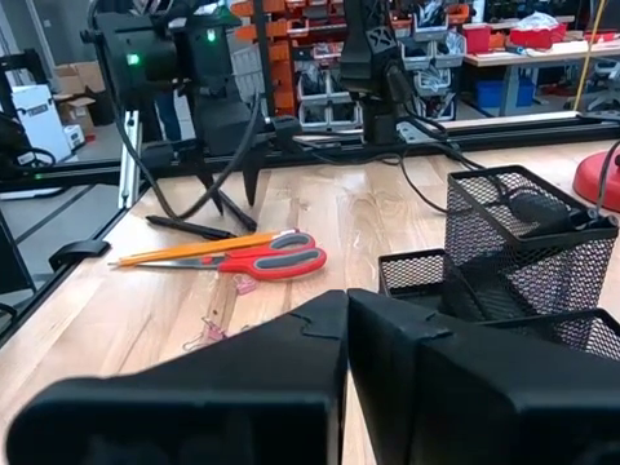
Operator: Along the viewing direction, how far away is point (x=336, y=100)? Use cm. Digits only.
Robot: 215.5
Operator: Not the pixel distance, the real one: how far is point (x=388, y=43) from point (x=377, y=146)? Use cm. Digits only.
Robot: 14.4
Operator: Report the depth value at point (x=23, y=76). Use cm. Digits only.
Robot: 310.5
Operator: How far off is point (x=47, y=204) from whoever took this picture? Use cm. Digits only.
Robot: 277.1
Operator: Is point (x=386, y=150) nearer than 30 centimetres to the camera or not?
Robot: No
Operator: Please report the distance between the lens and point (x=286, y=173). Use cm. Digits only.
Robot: 62.1
